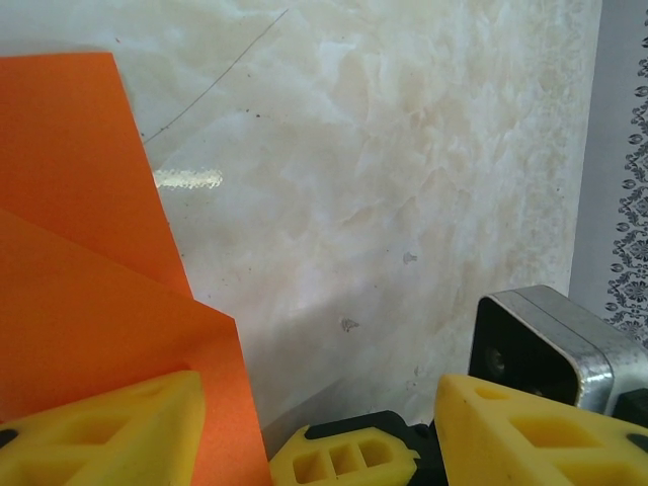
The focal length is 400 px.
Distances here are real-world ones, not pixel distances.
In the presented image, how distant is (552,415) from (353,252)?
0.347 ft

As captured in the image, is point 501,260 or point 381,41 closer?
point 381,41

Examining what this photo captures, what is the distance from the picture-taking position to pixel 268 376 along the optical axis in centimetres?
14.1

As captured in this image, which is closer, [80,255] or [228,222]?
[80,255]

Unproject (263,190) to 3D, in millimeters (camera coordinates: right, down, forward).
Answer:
(-17, -18, 129)

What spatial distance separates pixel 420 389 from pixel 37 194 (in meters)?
0.22

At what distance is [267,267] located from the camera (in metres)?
0.13

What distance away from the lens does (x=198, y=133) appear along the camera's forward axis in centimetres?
10.9

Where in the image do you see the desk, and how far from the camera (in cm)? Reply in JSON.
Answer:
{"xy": [406, 203], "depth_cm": 19.5}

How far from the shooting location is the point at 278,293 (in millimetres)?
139

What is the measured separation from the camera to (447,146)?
21.8 centimetres

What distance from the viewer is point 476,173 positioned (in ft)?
0.83

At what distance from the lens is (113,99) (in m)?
0.09

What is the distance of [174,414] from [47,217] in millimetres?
48

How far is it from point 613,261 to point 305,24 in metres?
0.61

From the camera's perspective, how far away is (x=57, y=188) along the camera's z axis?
0.272ft

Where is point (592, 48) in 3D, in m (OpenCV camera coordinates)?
(0.321, -0.231, 0.459)

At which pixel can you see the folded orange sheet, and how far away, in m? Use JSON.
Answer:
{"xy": [91, 293], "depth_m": 0.080}

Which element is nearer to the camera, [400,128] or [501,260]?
[400,128]
